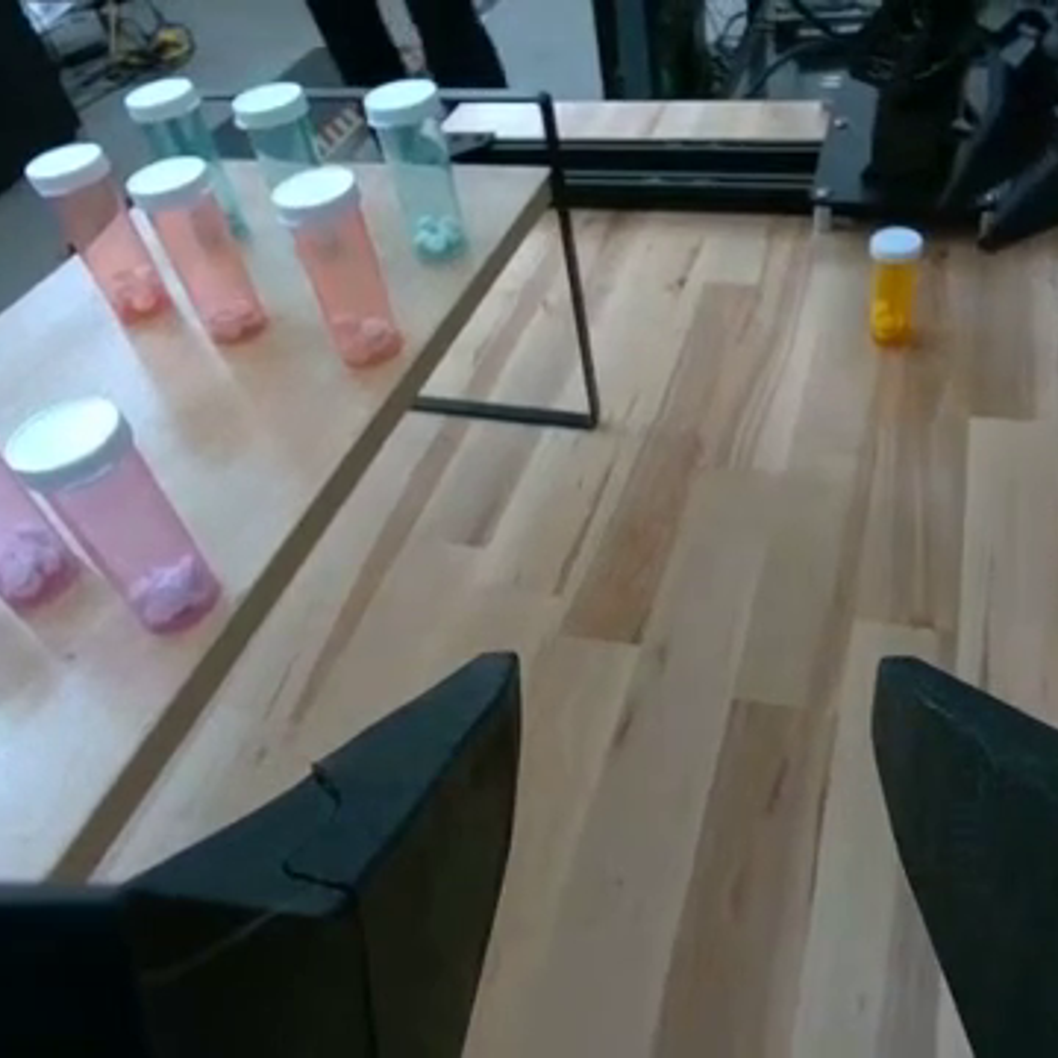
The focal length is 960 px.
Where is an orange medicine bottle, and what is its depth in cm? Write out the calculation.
Position in the image: (894, 245)
Edges: (896, 227), (896, 345)
Apparent size = 345 - 227 = 118 px
True size ≈ 6.4 cm
Distance from the camera = focal length * true size / apparent size = 960 * 6.4 / 118 = 52.1 cm
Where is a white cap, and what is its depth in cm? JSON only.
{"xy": [72, 439], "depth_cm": 21.3}
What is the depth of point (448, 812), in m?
0.07
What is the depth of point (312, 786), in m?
0.07
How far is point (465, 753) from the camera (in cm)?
7.9
